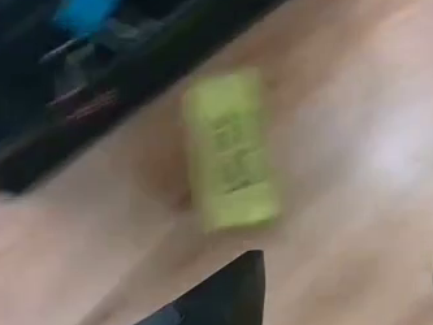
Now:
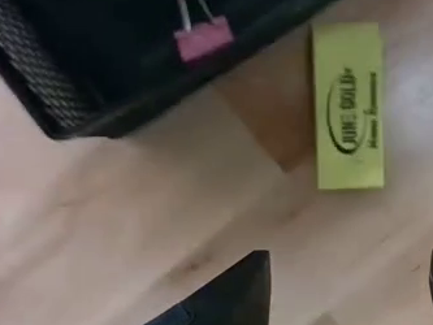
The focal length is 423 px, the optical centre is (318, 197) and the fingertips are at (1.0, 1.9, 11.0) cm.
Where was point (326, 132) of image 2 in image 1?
[210, 174]
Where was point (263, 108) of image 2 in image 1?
[148, 161]
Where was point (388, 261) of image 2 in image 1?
[301, 292]
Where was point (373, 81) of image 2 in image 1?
[249, 122]
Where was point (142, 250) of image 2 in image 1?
[49, 304]
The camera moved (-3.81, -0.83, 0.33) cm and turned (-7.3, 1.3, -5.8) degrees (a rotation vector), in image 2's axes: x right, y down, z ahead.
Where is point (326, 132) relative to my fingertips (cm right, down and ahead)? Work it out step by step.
In image 1: (210, 174)
Lens distortion: small
Corrected for the turn = (210, 174) rotated by (7.3, -1.3, 5.8) degrees = (204, 107)
Parallax in x = 204 - 326 = -122 px
Pixels from centre = 204 - 318 = -114 px
Depth = (focal length * move right - pixels from centre * move ahead) / parallax = (423 * (-3.81) - (-114) * 0.33) / (-122) = (-1611.63 - (-37.62)) / (-122) = -1574.01 / (-122) = 12.9 cm
Right of the camera = (x - centre x) * depth / focal length = (326 - 318) * 12.9 / 423 = 0.2 cm
Down from the camera = (y - centre y) * depth / focal length = (132 - 197) * 12.9 / 423 = -2.0 cm
From the fingertips = (right, down, depth) - fingertips = (0.2, -2.0, 12.9) - (1.0, 1.9, 11.0) = (-0.8, -3.9, 1.9) cm
Is that point where the fingertips would close? no
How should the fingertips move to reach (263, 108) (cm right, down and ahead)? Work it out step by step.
In image 1: (148, 161)
Lens distortion: small
Corrected for the turn = (148, 161) rotated by (7.3, -1.3, 5.8) degrees = (140, 87)
Parallax in x = 140 - 263 = -123 px
Pixels from centre = 140 - 318 = -178 px
Depth = (focal length * move right - pixels from centre * move ahead) / parallax = (423 * (-3.81) - (-178) * 0.33) / (-123) = (-1611.63 - (-58.74)) / (-123) = -1552.89 / (-123) = 12.6 cm
Right of the camera = (x - centre x) * depth / focal length = (263 - 318) * 12.6 / 423 = -1.6 cm
Down from the camera = (y - centre y) * depth / focal length = (108 - 197) * 12.6 / 423 = -2.7 cm
From the fingertips = (right, down, depth) - fingertips = (-1.6, -2.7, 12.6) - (1.0, 1.9, 11.0) = (-2.6, -4.6, 1.6) cm
Is that point where the fingertips would close? no
